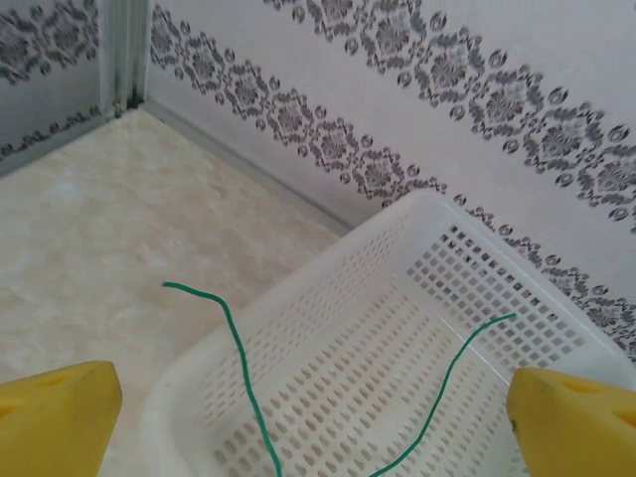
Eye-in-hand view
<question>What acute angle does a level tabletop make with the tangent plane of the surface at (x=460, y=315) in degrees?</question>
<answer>73</answer>
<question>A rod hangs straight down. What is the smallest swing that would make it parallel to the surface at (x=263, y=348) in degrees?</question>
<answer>13</answer>
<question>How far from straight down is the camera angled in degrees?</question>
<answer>44</answer>
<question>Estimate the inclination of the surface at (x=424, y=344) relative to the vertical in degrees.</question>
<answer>89</answer>
